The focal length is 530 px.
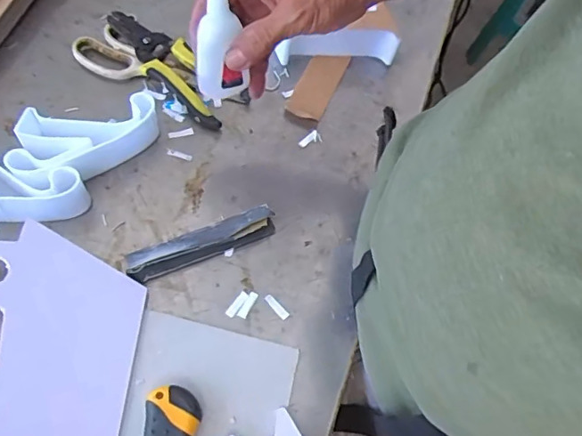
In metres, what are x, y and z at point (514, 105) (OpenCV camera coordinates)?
(0.110, -0.056, 0.268)

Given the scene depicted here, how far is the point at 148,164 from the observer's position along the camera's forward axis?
19.89 inches

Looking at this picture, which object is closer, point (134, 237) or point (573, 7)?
point (573, 7)

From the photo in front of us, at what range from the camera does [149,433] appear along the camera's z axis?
376 millimetres

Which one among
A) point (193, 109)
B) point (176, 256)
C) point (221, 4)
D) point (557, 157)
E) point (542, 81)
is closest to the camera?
point (557, 157)

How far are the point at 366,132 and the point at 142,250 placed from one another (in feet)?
0.84

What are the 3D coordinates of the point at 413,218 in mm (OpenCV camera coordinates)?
(68, 0, 301)

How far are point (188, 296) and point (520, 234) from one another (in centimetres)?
28.6

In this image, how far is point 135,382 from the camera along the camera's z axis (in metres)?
0.41

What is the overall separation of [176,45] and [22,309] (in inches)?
11.93

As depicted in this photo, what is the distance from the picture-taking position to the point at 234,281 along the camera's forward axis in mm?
461

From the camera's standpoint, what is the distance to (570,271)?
22.3cm

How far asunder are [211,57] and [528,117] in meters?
0.24

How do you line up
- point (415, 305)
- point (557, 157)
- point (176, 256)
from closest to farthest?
point (557, 157)
point (415, 305)
point (176, 256)

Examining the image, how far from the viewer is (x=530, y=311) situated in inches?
9.37

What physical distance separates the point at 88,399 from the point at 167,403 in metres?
0.06

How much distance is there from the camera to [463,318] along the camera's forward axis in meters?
0.27

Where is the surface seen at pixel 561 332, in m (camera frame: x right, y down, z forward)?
(0.113, 0.048, 0.229)

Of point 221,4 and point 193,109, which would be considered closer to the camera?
point 221,4

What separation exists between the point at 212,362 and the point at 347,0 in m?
0.30

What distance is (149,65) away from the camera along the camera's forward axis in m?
0.54

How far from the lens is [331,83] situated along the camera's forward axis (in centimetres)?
58.3

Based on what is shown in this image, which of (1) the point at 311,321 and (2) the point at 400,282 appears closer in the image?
(2) the point at 400,282
